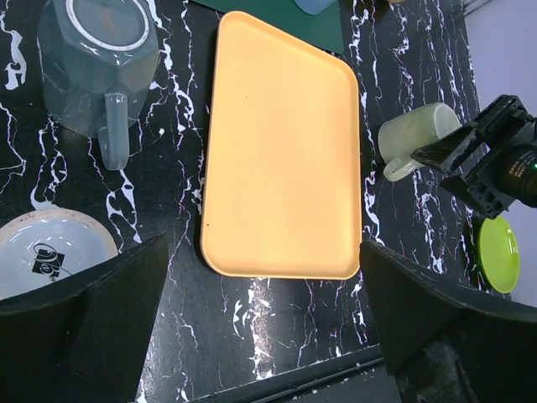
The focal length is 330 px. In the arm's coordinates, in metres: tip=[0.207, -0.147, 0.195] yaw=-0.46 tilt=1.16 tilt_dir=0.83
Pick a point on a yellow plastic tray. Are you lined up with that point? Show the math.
Yellow plastic tray: at (282, 206)
Going straight down, the gripper lands at: (159, 259)
Offset right in the image ≈ 0.136 m
Offset up in the image ≈ 0.066 m
Image right, in the arm's axes = (cos(yaw), sin(yaw)) = (cos(-0.46), sin(-0.46)) = (0.896, -0.444)
Image up, in the arm's axes = (-sin(yaw), cos(yaw)) = (0.444, 0.896)
Move = offset right × image right + offset up × image up = 0.136 × (0.896, -0.444) + 0.066 × (0.444, 0.896) = (0.151, -0.001) m
New position = tip + move = (0.207, -0.147) + (0.151, -0.001) = (0.358, -0.148) m
Length of the move = √(0.151² + (-0.001)²) = 0.151 m
Lined up (within 0.02 m)? 0.151 ≥ 0.02, so no
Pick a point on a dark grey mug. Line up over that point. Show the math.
Dark grey mug: at (97, 45)
Going straight down, the gripper lands at: (159, 259)
Offset right in the image ≈ -0.076 m
Offset up in the image ≈ 0.122 m
Image right, in the arm's axes = (cos(yaw), sin(yaw)) = (cos(-0.46), sin(-0.46)) = (0.896, -0.444)
Image up, in the arm's axes = (-sin(yaw), cos(yaw)) = (0.444, 0.896)
Move = offset right × image right + offset up × image up = -0.076 × (0.896, -0.444) + 0.122 × (0.444, 0.896) = (-0.014, 0.143) m
New position = tip + move = (0.207, -0.147) + (-0.014, 0.143) = (0.193, -0.004) m
Length of the move = √((-0.014)² + 0.143²) = 0.144 m
Lined up already (within 0.02 m)? 0.144 ≥ 0.02, so no
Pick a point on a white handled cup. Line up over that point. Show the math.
White handled cup: at (413, 130)
Going straight down, the gripper lands at: (159, 259)
Offset right in the image ≈ 0.315 m
Offset up in the image ≈ 0.185 m
Image right, in the arm's axes = (cos(yaw), sin(yaw)) = (cos(-0.46), sin(-0.46)) = (0.896, -0.444)
Image up, in the arm's axes = (-sin(yaw), cos(yaw)) = (0.444, 0.896)
Move = offset right × image right + offset up × image up = 0.315 × (0.896, -0.444) + 0.185 × (0.444, 0.896) = (0.364, 0.026) m
New position = tip + move = (0.207, -0.147) + (0.364, 0.026) = (0.571, -0.121) m
Length of the move = √(0.364² + 0.026²) = 0.365 m
Lined up already (within 0.02 m)? 0.365 ≥ 0.02, so no
